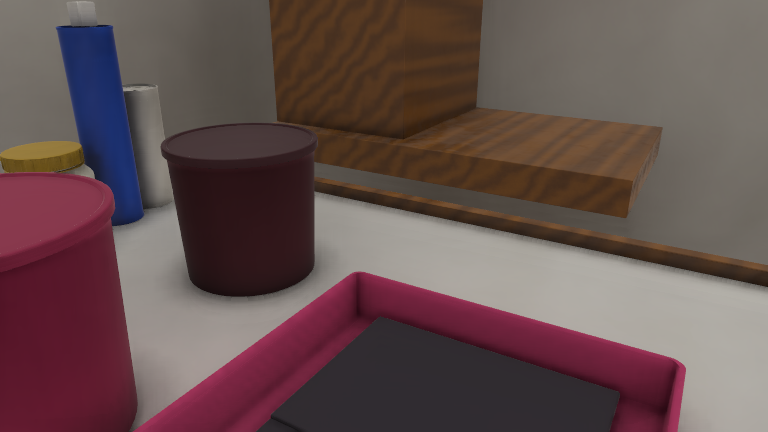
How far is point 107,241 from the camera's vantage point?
1.277 feet

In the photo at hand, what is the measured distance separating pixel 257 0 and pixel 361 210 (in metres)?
1.01

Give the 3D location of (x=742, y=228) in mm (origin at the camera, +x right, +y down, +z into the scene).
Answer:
(811, 28, 1279)

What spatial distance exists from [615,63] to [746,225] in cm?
46.9

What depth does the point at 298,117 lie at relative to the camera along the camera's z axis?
3.758 ft

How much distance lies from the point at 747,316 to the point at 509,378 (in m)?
0.31

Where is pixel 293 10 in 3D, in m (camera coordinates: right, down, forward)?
(-0.171, -0.388, 1.069)

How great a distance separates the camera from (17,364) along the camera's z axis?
0.34 meters

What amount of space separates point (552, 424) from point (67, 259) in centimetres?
34.5

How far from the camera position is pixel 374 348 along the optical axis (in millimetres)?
495

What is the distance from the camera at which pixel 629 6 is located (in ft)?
4.10

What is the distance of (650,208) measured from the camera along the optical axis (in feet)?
4.48

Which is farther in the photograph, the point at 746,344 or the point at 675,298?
the point at 675,298

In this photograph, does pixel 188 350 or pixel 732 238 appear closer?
pixel 188 350

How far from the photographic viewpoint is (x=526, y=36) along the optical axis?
138.3 centimetres

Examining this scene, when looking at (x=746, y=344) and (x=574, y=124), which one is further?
(x=574, y=124)

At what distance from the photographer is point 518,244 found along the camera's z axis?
2.479 feet

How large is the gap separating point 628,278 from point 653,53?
795 mm

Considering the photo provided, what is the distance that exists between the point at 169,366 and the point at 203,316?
8.4 cm

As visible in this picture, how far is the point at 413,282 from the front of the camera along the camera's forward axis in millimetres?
657

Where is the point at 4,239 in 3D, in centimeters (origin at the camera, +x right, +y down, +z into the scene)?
(-22.4, 1.4, 33.4)

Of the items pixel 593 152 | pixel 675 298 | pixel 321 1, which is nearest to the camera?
pixel 675 298

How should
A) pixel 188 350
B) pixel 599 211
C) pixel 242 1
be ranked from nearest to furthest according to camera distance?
1. pixel 188 350
2. pixel 599 211
3. pixel 242 1
